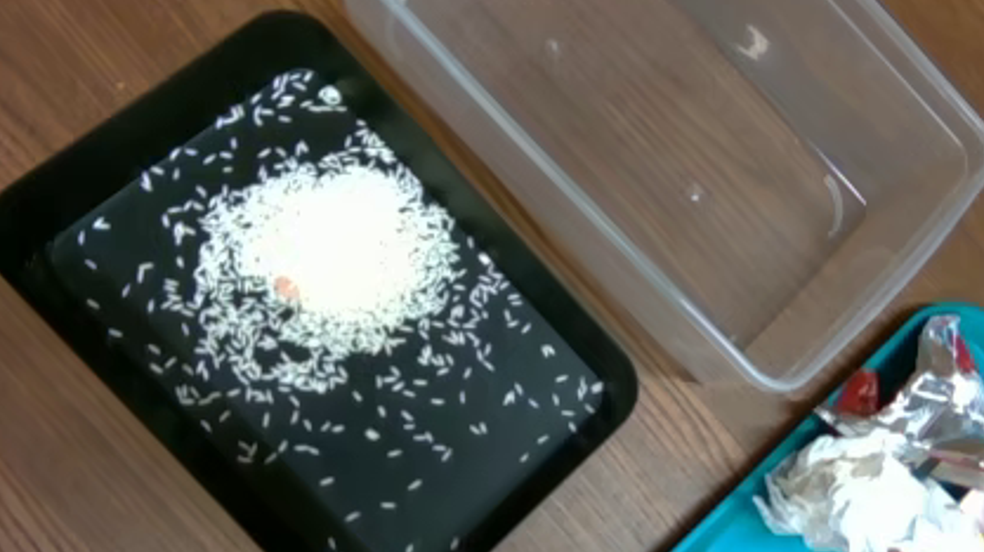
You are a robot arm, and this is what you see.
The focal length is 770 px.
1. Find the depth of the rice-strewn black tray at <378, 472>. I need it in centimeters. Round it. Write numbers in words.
thirty-nine centimetres
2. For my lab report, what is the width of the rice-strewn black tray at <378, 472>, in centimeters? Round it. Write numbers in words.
twenty-seven centimetres
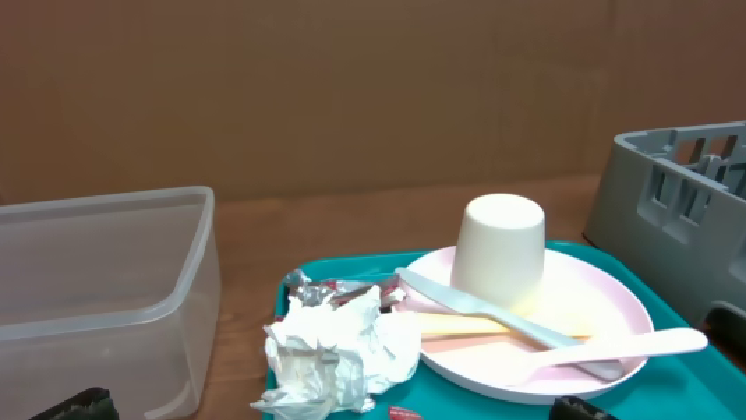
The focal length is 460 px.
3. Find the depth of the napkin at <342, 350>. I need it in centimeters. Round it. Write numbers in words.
twenty-six centimetres
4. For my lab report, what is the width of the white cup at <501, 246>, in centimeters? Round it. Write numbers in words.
six centimetres
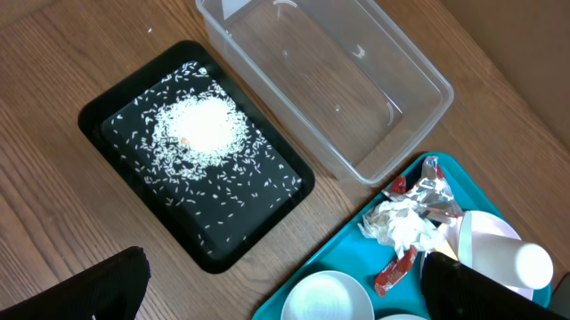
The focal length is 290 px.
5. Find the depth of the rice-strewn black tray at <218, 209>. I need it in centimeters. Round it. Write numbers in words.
forty centimetres
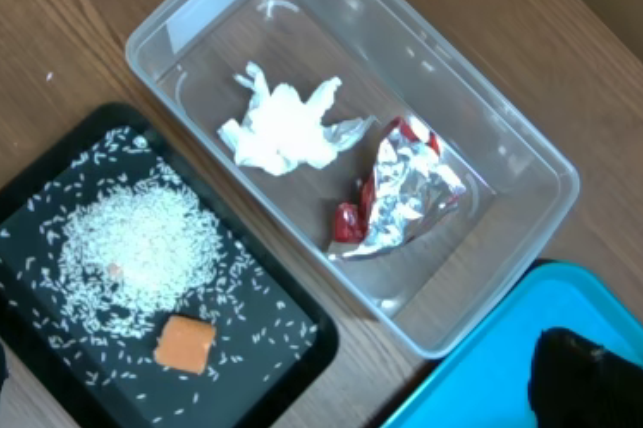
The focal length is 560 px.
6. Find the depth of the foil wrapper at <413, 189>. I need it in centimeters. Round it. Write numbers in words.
forty-four centimetres
